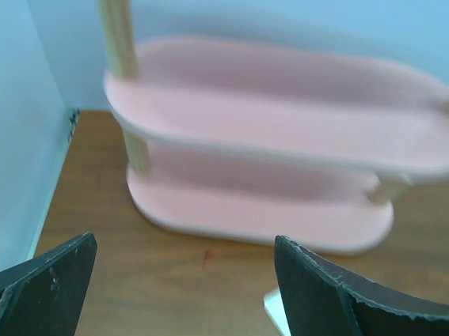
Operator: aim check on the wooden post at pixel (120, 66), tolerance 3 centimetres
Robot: No
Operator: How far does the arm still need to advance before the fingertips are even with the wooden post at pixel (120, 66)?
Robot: 233 millimetres
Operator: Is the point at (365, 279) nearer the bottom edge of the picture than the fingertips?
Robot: Yes
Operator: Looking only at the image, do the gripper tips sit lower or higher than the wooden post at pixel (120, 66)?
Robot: Lower
